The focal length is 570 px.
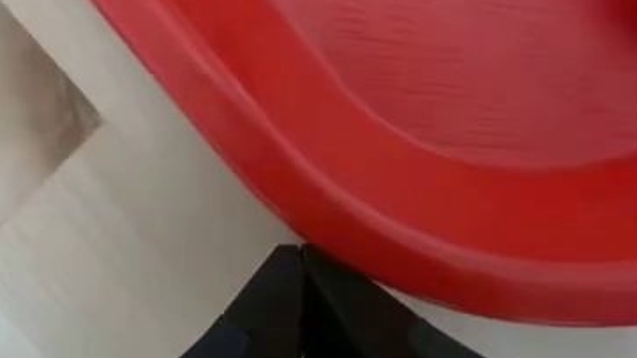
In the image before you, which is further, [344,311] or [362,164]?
[362,164]

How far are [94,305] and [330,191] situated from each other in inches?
2.38

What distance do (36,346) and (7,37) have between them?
68mm

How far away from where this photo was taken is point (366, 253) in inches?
3.96

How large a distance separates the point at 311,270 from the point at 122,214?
0.047 m

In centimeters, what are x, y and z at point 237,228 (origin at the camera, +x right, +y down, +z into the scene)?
(-1.7, 1.0, 11.6)

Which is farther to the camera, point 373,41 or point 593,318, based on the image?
point 373,41

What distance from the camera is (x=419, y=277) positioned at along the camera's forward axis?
0.099 meters

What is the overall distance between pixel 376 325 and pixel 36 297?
0.273 feet

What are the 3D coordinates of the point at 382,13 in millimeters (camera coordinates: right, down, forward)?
(12, -33, 115)

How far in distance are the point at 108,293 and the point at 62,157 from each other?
31 mm

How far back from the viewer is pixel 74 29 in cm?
11.0

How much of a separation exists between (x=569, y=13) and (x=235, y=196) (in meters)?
0.073

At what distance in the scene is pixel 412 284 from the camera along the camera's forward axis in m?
0.101

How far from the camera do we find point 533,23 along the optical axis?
0.378 ft

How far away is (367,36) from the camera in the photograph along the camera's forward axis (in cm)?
11.6

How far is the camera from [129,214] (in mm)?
116

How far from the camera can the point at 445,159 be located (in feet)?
0.394

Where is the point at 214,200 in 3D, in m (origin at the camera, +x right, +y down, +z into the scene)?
(-0.022, 0.004, 0.115)

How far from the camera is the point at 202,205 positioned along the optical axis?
0.115 meters
